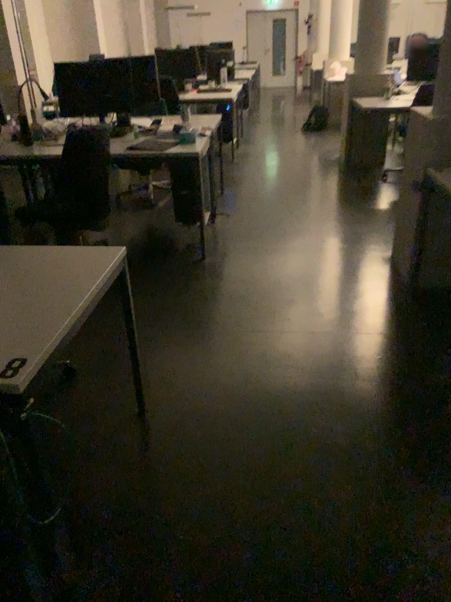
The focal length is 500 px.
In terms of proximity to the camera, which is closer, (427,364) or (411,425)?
(411,425)

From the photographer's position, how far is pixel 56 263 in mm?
1671

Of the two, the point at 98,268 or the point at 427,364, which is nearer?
the point at 98,268

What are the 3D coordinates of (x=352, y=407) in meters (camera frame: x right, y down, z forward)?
(0.53, 0.46, 2.07)

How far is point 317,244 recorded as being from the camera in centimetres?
364

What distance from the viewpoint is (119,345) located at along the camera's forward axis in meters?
2.56

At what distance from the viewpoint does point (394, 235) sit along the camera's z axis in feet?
12.2

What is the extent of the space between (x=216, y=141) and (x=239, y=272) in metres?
1.25

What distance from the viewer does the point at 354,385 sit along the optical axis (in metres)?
2.19

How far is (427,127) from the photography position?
2705 millimetres

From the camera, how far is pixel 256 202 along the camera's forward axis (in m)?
4.55

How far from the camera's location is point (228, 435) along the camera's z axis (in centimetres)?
195

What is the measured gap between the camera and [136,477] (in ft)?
5.85

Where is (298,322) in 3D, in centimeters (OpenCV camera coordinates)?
(40, 15, 268)

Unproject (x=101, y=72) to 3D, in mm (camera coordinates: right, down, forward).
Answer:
(-910, -1631, 3693)

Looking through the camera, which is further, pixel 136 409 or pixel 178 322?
pixel 178 322

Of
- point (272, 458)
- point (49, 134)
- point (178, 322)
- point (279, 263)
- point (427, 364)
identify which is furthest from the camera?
point (49, 134)

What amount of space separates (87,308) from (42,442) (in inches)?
14.8

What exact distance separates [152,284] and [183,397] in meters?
1.15

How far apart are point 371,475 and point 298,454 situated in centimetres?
26

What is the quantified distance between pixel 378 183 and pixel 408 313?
2.41 metres

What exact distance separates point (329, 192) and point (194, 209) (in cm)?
170

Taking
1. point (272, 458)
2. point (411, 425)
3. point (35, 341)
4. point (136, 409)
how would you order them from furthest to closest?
point (136, 409), point (411, 425), point (272, 458), point (35, 341)
